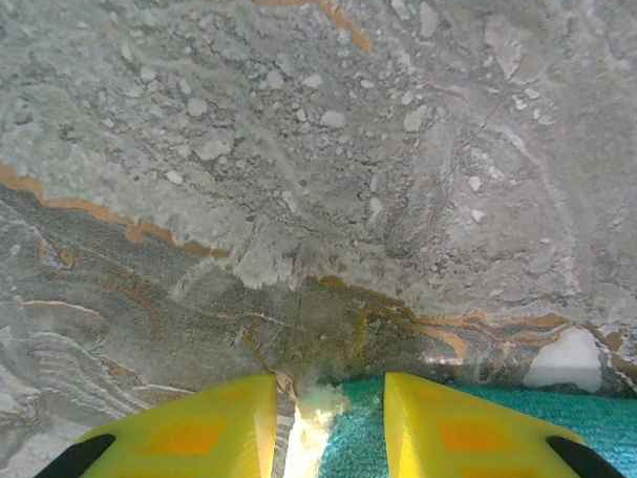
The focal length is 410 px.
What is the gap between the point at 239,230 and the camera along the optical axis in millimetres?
81

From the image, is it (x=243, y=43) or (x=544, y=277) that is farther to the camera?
(x=544, y=277)

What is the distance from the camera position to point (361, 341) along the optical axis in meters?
0.092

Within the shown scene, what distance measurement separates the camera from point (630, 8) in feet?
0.249

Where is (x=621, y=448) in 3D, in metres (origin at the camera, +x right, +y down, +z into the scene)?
(0.071, 0.049, 0.094)

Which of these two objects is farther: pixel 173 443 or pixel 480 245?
pixel 480 245

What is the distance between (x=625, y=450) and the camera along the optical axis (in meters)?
0.094

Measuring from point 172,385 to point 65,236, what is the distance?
0.038 metres

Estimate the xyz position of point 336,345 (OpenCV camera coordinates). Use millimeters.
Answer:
(4, 23, 91)

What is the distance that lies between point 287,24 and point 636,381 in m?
0.119

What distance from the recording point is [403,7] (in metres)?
0.072

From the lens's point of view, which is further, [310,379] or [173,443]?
[310,379]

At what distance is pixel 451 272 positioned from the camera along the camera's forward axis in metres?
0.089

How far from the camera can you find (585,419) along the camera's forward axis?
96mm

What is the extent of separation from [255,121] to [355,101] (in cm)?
1.9

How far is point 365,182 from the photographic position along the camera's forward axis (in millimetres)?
81

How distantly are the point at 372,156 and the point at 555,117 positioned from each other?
0.124 feet

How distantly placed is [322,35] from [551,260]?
68 mm

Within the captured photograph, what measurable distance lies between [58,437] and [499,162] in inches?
4.40

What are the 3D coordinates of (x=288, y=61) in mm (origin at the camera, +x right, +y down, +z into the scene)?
(-5, -31, 73)

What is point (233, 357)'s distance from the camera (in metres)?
0.090
